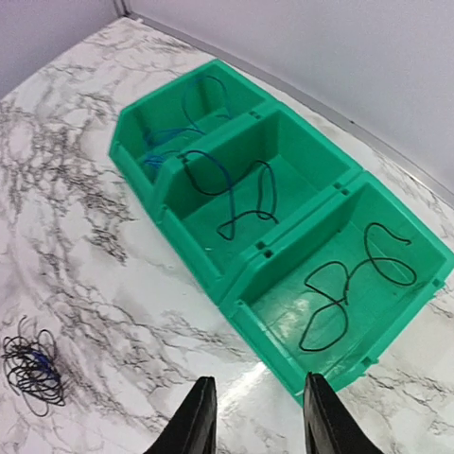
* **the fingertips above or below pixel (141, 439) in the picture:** above
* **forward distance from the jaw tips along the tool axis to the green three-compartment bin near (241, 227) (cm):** 25
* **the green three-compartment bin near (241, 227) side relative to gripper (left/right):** left
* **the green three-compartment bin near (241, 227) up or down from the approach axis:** down
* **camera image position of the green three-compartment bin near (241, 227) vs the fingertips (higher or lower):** higher
